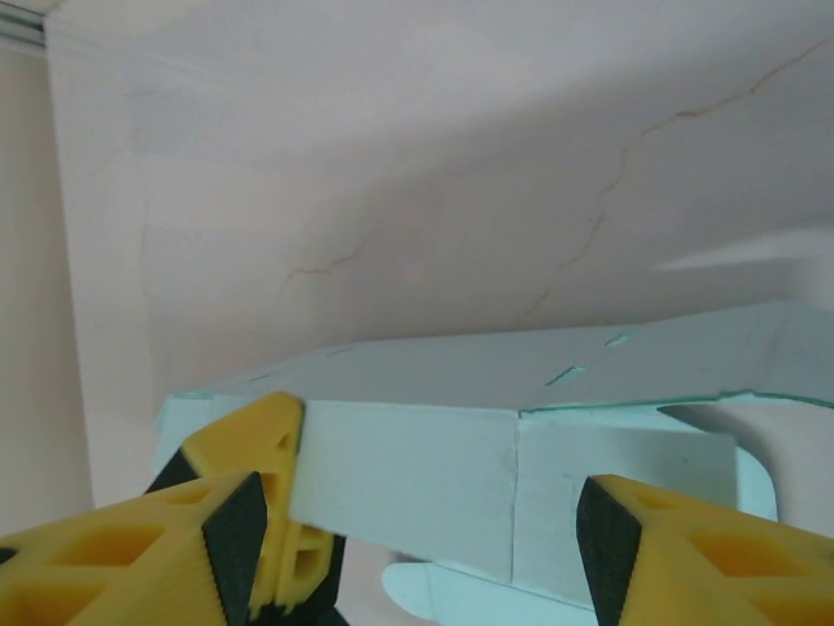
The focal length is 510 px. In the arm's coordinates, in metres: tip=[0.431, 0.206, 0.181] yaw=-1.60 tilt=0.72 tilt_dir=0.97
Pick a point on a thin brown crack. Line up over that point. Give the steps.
Thin brown crack: pixel (760, 85)
Going straight down, the gripper lands at: (511, 441)
Offset right in the picture: about 0.038 m
Offset up in the picture: about 0.110 m
Picture right, in the arm's axes = (cos(yaw), sin(yaw)) = (cos(-1.60), sin(-1.60)) = (-0.029, -1.000)
Picture up, in the arm's axes = (-sin(yaw), cos(yaw)) = (1.000, -0.029)
Move = offset right * picture right + offset up * picture up = 0.038 * (-0.029, -1.000) + 0.110 * (1.000, -0.029) = (0.109, -0.041) m
Target = tip + move = (0.431, 0.206) + (0.109, -0.041) = (0.540, 0.165) m
Distance to move = sqrt(0.109^2 + (-0.041)^2) = 0.116 m
Lined up before the move (within 0.02 m)? 0.116 >= 0.02, so no
